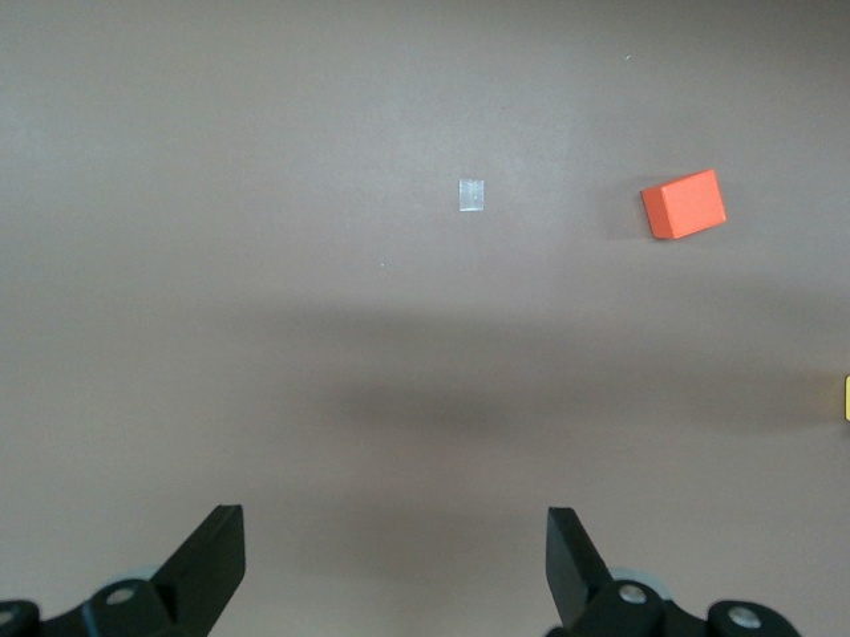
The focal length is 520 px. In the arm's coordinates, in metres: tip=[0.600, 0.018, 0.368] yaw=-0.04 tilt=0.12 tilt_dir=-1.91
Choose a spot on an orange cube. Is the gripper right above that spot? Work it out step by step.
Orange cube: pixel (683, 206)
Spot straight below the gripper: (431, 310)
Offset right in the picture: about 0.229 m
Offset up in the picture: about 0.100 m
Picture right, in the arm's axes = (cos(yaw), sin(yaw)) = (cos(-0.04), sin(-0.04)) = (0.999, -0.040)
Picture up, in the arm's axes = (-sin(yaw), cos(yaw)) = (0.040, 0.999)
Move = offset right * picture right + offset up * picture up = 0.229 * (0.999, -0.040) + 0.100 * (0.040, 0.999) = (0.233, 0.091) m
Target = tip + move = (0.600, 0.018) + (0.233, 0.091) = (0.833, 0.109) m
Distance to move = sqrt(0.233^2 + 0.091^2) = 0.250 m
Lined up (within 0.02 m)? 0.250 >= 0.02, so no
